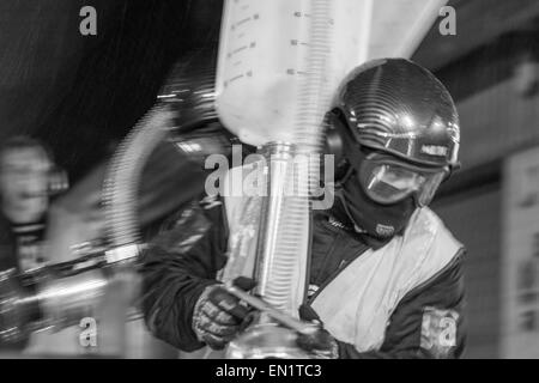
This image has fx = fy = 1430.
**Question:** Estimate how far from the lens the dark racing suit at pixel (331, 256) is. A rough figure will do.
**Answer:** 280 centimetres, roughly.

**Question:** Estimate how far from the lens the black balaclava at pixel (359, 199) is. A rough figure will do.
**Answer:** 274 centimetres, roughly.

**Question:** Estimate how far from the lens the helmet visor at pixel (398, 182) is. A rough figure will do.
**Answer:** 271 centimetres, roughly.

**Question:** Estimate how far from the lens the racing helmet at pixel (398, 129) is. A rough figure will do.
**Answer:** 268 centimetres, roughly.

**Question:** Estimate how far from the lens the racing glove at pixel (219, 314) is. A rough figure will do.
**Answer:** 267 centimetres, roughly.

